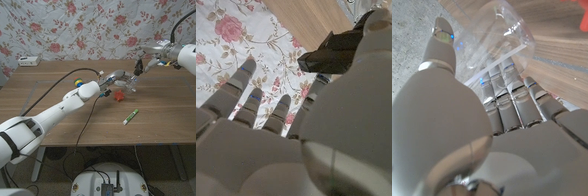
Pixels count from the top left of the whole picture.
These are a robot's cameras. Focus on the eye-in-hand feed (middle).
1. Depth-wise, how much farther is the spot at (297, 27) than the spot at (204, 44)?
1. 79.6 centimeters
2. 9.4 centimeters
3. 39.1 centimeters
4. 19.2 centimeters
2
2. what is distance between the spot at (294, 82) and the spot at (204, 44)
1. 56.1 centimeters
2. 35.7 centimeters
2
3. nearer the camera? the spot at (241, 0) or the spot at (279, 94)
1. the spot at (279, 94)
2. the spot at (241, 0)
2
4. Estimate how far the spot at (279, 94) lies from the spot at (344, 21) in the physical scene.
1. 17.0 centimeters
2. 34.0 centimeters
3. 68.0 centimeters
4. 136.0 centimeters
2
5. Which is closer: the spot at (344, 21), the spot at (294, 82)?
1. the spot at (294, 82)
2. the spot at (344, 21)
2
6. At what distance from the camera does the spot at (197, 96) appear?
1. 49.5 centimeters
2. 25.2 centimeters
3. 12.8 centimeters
1
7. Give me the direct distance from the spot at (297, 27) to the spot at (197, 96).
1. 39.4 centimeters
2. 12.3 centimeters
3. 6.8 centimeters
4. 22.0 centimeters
1
